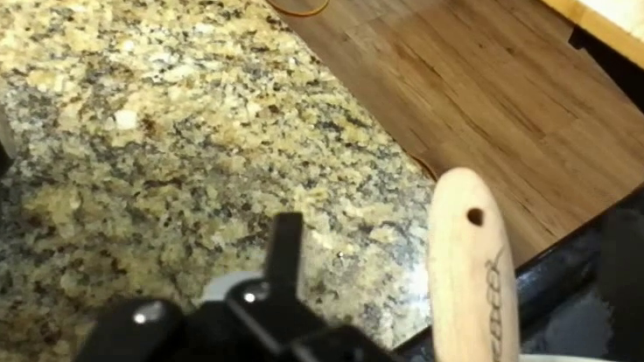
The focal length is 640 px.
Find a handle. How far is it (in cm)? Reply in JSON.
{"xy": [473, 299], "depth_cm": 15.7}
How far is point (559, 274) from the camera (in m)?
0.27
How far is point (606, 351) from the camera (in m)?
0.25
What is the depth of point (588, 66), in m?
1.76
